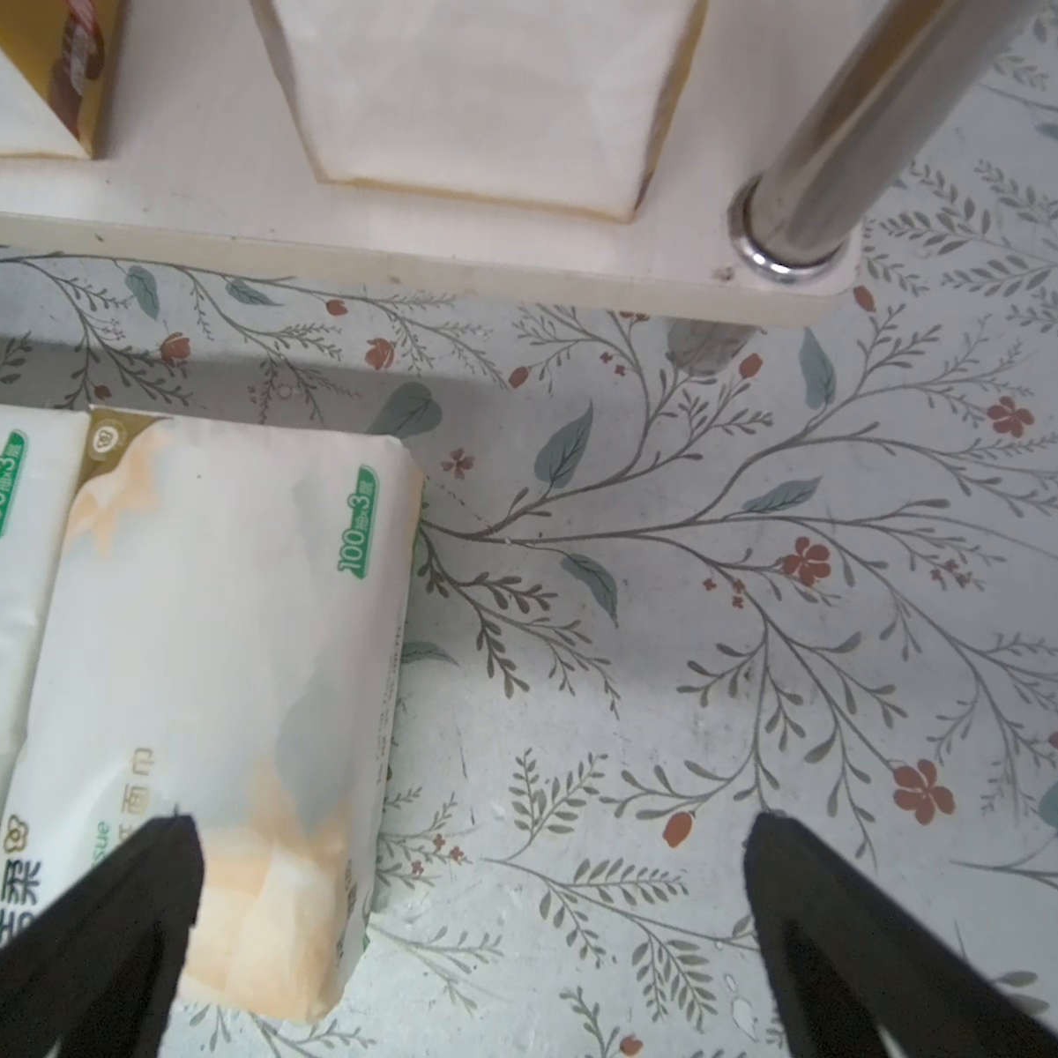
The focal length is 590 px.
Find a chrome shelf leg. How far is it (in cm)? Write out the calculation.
Position in the image: (850, 137)
Edge pixels: (830, 83), (918, 151)
Size in the image = √((918 − 830)² + (151 − 83)²) = 111 px
Actual size ≈ 2.1 cm
Distance = focal length × actual size / size in the image = 590 × 2.1 / 111 = 11.2 cm
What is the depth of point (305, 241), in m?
0.159
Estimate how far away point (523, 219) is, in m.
0.157
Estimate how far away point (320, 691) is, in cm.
14.7
